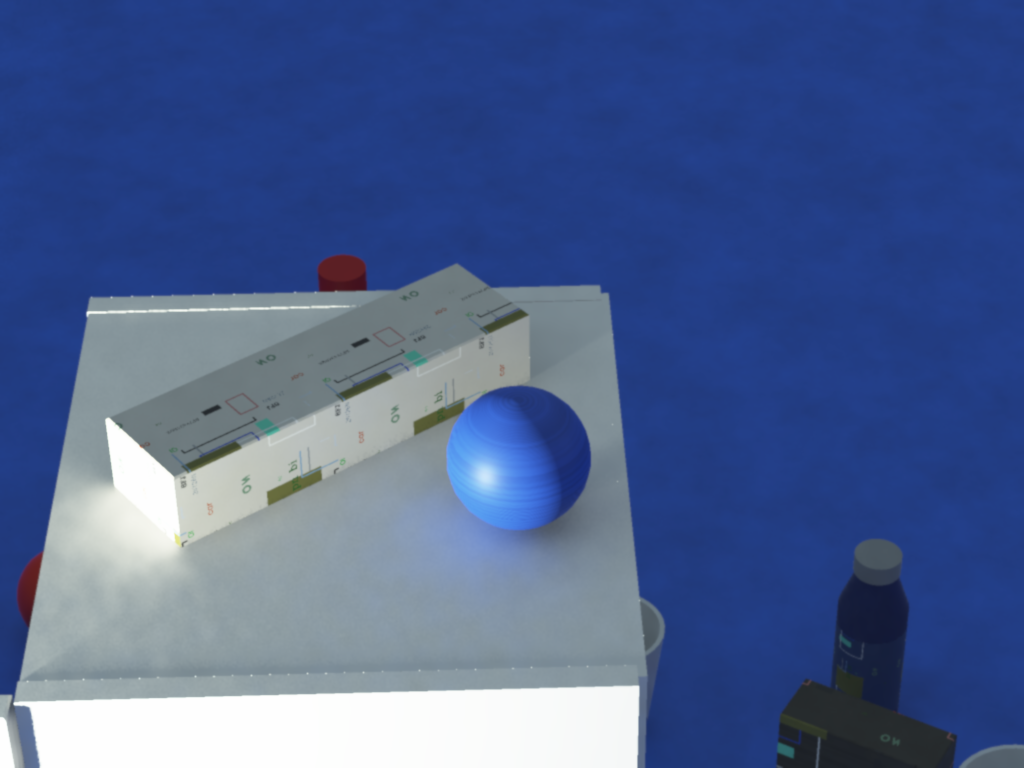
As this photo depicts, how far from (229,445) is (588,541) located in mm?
146

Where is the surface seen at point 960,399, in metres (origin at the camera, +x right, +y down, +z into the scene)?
(0.346, 0.012, 1.953)

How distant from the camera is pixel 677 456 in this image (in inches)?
74.82

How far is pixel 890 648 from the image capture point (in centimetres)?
161.7

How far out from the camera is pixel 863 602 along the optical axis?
160.1 centimetres

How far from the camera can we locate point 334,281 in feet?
5.112

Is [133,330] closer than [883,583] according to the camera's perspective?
Yes

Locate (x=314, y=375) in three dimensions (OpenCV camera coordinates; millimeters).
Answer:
(-80, -3, 1029)

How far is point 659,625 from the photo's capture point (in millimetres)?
1621

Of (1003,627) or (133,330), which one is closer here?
(133,330)

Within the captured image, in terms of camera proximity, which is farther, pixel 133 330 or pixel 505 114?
pixel 505 114

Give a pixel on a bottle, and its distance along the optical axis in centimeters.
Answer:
[872,627], 160.3 centimeters

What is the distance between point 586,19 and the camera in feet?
8.034

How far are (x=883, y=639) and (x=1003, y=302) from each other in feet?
1.734

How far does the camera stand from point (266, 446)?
39.38 inches

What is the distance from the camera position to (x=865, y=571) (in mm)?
1589

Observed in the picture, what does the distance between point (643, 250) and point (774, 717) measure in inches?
22.13

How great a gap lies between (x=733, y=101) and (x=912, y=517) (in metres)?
0.604
